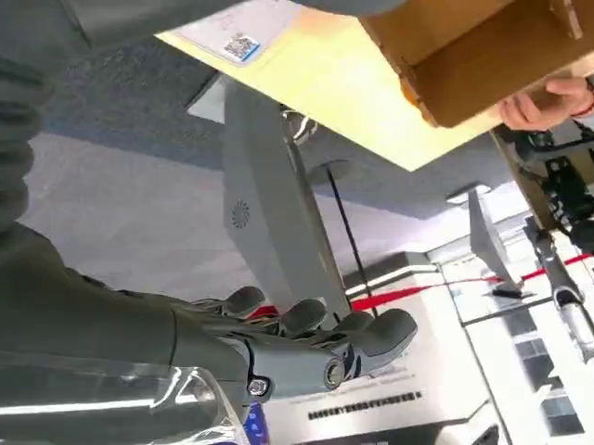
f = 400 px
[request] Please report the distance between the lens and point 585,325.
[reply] Approximately 164.8 cm
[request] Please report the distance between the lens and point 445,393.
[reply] Approximately 489.3 cm
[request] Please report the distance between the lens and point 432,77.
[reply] Approximately 30.2 cm
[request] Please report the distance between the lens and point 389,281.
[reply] Approximately 551.5 cm
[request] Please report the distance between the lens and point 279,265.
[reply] Approximately 117.5 cm
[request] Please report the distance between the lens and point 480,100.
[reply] Approximately 28.0 cm
